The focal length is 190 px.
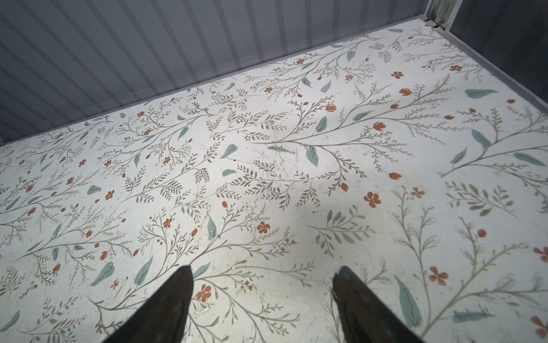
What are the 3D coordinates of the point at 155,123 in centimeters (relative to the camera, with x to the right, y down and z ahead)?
(-22.8, -8.7, 40.3)

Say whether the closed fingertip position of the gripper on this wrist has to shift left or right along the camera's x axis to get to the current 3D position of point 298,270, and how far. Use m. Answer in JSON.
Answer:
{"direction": "right", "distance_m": 0.037}

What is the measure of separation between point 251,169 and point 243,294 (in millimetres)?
146

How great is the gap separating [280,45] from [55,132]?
1.980 ft

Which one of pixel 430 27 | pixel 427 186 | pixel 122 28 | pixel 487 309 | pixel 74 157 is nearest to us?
pixel 487 309

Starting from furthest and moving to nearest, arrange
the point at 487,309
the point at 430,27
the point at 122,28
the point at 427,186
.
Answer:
the point at 122,28, the point at 430,27, the point at 427,186, the point at 487,309

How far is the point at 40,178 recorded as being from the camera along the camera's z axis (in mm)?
403

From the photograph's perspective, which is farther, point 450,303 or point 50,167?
point 50,167

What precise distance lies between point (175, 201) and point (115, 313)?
0.433 feet

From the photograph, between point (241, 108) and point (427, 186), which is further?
point (241, 108)

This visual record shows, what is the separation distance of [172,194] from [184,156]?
0.067 m

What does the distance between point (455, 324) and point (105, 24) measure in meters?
0.641

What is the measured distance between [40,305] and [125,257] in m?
0.120

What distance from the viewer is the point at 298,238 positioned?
0.213 m

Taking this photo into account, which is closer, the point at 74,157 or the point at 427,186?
the point at 427,186

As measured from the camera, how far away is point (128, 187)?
1.060 ft

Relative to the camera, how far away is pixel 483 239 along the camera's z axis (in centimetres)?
17.2

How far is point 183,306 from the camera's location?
84mm

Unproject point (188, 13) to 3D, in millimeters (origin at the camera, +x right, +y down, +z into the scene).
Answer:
(-147, -282, 375)

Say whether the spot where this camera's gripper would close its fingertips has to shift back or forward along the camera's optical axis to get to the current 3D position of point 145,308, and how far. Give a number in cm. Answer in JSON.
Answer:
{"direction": "back", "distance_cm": 2.8}

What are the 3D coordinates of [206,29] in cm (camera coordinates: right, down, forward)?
(-11.9, -26.8, 39.8)

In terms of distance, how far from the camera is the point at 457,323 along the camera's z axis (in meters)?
0.150

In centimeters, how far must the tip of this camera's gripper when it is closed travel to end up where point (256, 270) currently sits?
12.4

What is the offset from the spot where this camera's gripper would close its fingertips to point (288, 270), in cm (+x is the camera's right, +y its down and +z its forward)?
(2.6, 4.9, 10.4)

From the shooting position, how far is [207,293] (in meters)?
0.206

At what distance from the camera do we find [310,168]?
25.6 cm

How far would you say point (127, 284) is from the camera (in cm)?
23.4
